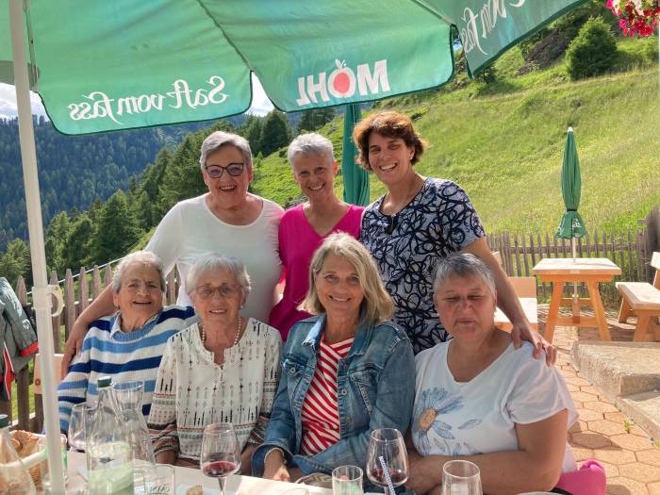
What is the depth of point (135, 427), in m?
1.57
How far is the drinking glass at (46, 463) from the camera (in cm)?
159.7
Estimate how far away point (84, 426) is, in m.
1.76
